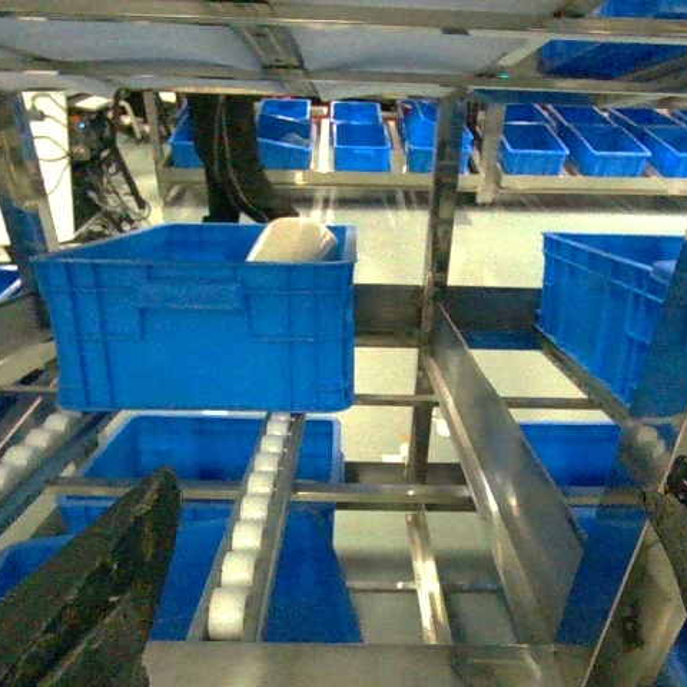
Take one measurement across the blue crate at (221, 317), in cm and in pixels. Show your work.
Physical size ≈ 30.9 cm
Endpoints: (51, 316), (352, 318)
Size in pixels = √((352 - 51)² + (318 - 316)²) = 301 px
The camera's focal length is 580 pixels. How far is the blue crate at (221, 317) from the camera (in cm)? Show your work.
Depth = focal length · physical size / size in pixels = 580 · 30.9 / 301 = 59.5 cm
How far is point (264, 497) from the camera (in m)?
0.490
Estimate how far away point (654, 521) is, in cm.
10.8
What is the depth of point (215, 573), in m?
0.405
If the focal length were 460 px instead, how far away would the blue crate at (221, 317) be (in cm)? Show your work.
Depth = focal length · physical size / size in pixels = 460 · 30.9 / 301 = 47.2 cm
